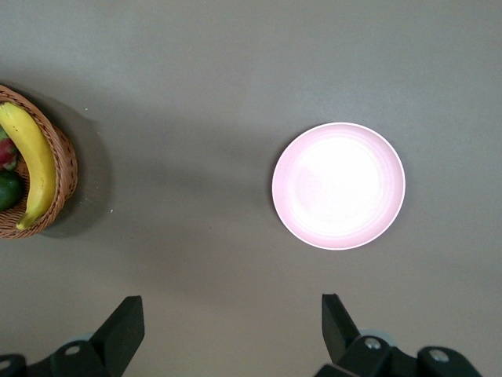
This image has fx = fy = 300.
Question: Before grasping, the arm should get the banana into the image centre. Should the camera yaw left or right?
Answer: left

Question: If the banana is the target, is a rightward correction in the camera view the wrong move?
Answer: yes

